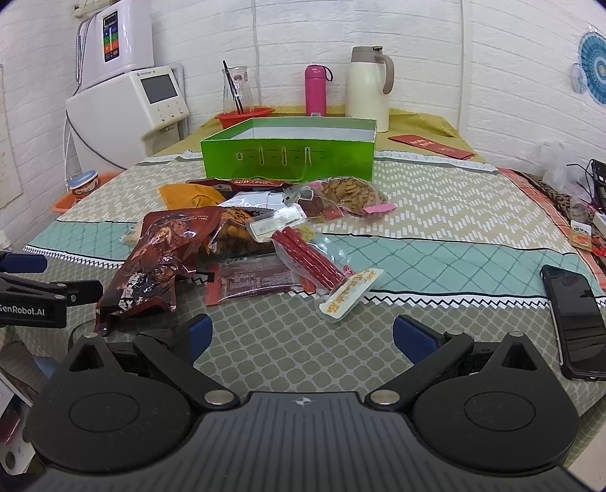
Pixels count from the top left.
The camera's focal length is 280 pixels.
which is deeper the small yellow sachet at (191, 196) or the empty green box at (292, 151)
Answer:
the empty green box
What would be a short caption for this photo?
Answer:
Packaged snacks piled on a patterned tablecloth
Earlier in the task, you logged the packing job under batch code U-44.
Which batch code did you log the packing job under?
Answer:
U-44
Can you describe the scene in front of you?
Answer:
A table covered with a patterned cloth holds a pile of packaged snacks in front of an open green box. Behind them are a pink bottle, a cream jug and a glass holding some thin sticks, with white machines to the left. A black phone lies near the right edge, and the wall behind is white-painted brick.
Could you estimate how far the dark red foil bag at (159, 254) is from the camera?
Answer:
9.2 inches
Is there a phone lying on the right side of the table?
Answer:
Yes, a black one.
